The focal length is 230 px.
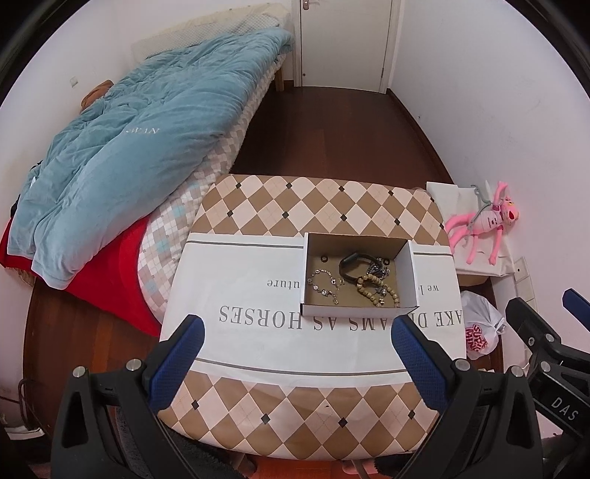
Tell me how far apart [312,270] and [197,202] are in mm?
319

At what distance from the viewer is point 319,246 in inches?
15.31

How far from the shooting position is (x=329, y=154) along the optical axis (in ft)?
4.191

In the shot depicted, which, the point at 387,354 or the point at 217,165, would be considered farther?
the point at 217,165

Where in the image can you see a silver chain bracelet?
(325, 282)

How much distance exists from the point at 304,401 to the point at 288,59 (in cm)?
236.8

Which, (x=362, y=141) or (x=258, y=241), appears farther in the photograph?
(x=362, y=141)

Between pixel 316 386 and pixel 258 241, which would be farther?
pixel 258 241

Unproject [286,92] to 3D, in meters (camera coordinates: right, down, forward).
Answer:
(-0.079, -1.386, 1.827)

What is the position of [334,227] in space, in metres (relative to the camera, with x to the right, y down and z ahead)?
(0.079, -0.024, 0.453)

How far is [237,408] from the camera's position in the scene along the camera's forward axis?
0.277 m

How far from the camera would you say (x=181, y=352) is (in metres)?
0.080

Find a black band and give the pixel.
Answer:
[356, 263]

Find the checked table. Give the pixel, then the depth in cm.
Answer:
(295, 425), 26.3 cm

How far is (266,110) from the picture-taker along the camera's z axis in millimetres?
1620

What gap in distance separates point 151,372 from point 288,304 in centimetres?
32.2

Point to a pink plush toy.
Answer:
[488, 219]

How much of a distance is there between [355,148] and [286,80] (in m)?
1.226

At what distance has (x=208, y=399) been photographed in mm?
282

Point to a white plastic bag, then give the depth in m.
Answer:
(480, 328), 0.555 m

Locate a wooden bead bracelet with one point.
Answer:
(376, 289)

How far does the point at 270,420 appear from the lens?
0.267 metres

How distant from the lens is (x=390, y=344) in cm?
32.6
